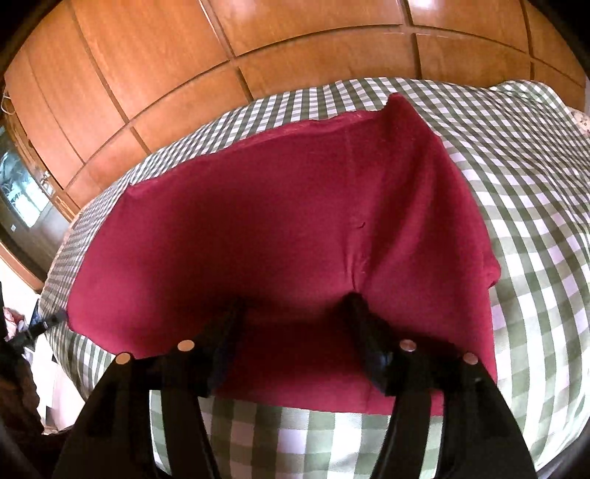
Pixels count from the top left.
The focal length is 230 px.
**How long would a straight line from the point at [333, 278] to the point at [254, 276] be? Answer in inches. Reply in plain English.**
The vector from the point at [333, 278] to the point at [254, 276] has a length of 1.9 inches.

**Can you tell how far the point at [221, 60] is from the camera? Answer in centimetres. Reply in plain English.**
The camera sees the point at [221, 60] at a depth of 37.5 centimetres.

